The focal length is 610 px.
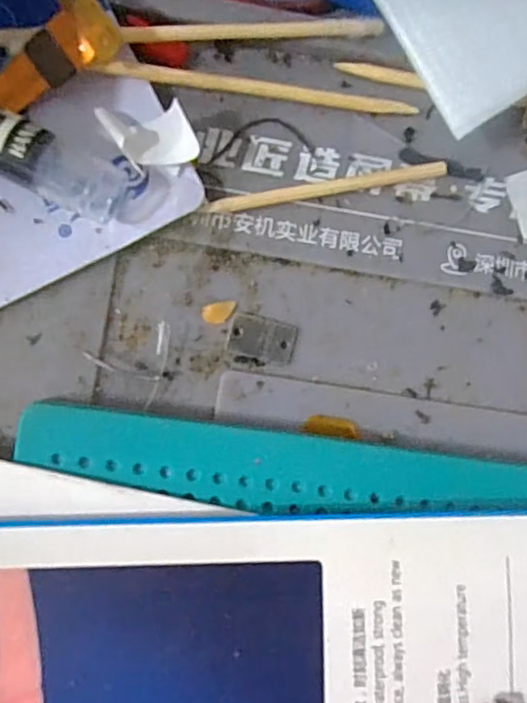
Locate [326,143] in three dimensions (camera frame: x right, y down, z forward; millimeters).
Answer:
(11, -36, 105)

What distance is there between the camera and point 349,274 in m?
0.105

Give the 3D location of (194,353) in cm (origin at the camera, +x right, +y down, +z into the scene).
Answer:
(-1.2, 0.0, 10.2)

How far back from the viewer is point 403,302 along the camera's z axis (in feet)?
0.348

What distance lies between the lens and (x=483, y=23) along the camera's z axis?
9.1 cm

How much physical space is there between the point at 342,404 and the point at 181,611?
0.041 m

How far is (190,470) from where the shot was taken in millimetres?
95

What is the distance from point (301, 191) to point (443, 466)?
0.170ft

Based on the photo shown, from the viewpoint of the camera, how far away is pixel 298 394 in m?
0.103

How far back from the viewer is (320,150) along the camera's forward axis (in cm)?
10.5

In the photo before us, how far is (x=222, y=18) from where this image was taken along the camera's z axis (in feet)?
0.336

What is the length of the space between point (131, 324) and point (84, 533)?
3.4 centimetres

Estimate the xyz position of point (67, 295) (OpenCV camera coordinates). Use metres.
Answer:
(-0.032, -0.009, 0.100)

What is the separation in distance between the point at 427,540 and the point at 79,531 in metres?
0.052

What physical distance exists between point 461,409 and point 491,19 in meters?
0.062

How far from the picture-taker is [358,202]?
10.5 centimetres

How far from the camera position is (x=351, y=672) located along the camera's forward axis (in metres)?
0.089
